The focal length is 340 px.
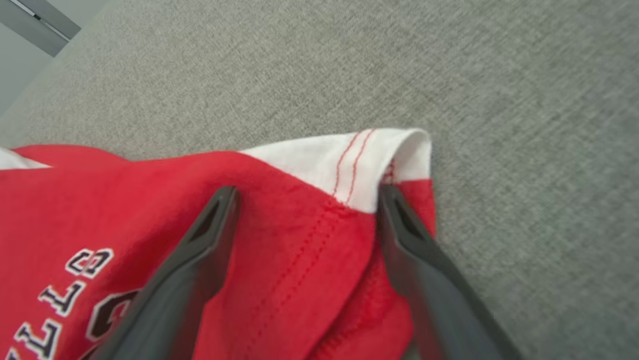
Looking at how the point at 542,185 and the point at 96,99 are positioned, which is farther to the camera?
the point at 96,99

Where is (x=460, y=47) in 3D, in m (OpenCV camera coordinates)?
(0.044, -0.041, 0.107)

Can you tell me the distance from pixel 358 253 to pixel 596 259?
54 millimetres

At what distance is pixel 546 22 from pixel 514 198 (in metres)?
0.055

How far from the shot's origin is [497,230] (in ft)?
0.288

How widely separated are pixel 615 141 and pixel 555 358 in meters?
0.053

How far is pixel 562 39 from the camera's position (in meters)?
0.097

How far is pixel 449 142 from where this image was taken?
9.9 centimetres

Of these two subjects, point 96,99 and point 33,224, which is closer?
point 33,224

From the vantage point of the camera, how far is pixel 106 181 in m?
0.131

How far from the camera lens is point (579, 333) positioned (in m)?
0.076

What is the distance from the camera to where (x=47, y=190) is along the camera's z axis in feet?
0.435

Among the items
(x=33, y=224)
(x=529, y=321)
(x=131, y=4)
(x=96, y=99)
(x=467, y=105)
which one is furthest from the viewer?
(x=131, y=4)

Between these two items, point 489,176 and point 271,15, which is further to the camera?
point 271,15

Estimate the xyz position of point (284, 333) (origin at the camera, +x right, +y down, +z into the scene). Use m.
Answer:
(-0.010, 0.042, 0.095)

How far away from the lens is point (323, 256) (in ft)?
0.327

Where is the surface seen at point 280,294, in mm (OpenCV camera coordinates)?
(-11, 33, 99)

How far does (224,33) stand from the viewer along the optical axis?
0.157 m

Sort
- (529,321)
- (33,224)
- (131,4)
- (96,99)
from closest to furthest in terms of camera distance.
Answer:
(529,321) → (33,224) → (96,99) → (131,4)

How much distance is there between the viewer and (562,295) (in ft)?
0.260

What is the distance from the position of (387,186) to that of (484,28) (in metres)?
0.059

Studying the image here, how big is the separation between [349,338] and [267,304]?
0.024m

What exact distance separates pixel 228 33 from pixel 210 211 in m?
0.099
